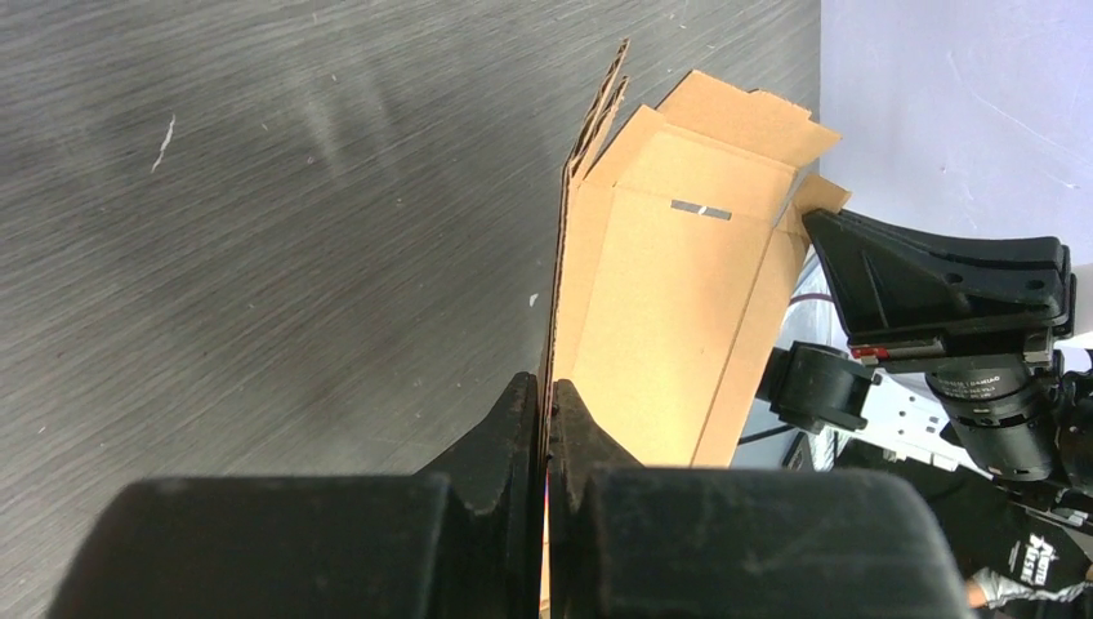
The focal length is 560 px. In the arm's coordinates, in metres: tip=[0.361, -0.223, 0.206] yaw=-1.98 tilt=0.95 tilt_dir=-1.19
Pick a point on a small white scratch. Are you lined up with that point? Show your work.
Small white scratch: pixel (172, 115)
Where the gripper would land if lowered vertically: (276, 280)
Error right in the image ≈ -0.036 m
Error up in the image ≈ 0.077 m
Image right, in the arm's axes = (cos(yaw), sin(yaw)) = (cos(-1.98), sin(-1.98)) = (-0.398, -0.917)
Image up, in the arm's axes = (-sin(yaw), cos(yaw)) = (0.917, -0.398)
Move = error right × image right + error up × image up = -0.036 × (-0.398, -0.917) + 0.077 × (0.917, -0.398) = (0.085, 0.002) m
Goal = tip + move = (0.361, -0.223) + (0.085, 0.002) = (0.446, -0.221) m
Length of the move = √(0.085² + 0.002²) = 0.085 m
Lined up (within 0.02 m)? 0.085 ≥ 0.02, so no
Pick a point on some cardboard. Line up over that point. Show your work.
Cardboard: pixel (681, 252)
Where the gripper would land if lowered vertically: (276, 280)
Error right in the image ≈ 0.163 m
Error up in the image ≈ 0.011 m
Image right, in the arm's axes = (cos(yaw), sin(yaw)) = (cos(-1.98), sin(-1.98)) = (-0.398, -0.917)
Image up, in the arm's axes = (-sin(yaw), cos(yaw)) = (0.917, -0.398)
Move = error right × image right + error up × image up = 0.163 × (-0.398, -0.917) + 0.011 × (0.917, -0.398) = (-0.055, -0.154) m
Goal = tip + move = (0.361, -0.223) + (-0.055, -0.154) = (0.306, -0.377) m
Length of the move = √((-0.055)² + (-0.154)²) = 0.164 m
Lined up before moving (within 0.02 m)? 0.164 ≥ 0.02, so no
